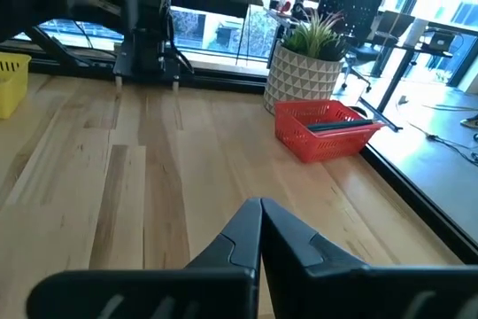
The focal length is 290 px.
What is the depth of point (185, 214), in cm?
31.4
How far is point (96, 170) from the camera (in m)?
0.34
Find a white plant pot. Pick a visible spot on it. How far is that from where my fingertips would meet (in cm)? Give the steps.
Where the fingertips would meet: at (263, 209), depth ≈ 10.9 cm
White plant pot: at (304, 76), depth ≈ 50.6 cm
Forward = object depth - fingertip depth = 50.6 - 10.9 = 39.7 cm
Right of the fingertips ≈ 10.9 cm
Down from the fingertips ≈ -16.6 cm
Straight-line distance = √(forward² + right² + down²) = √(39.7² + 10.9² + (-16.6)²) = 44.4 cm
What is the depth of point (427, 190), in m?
2.07
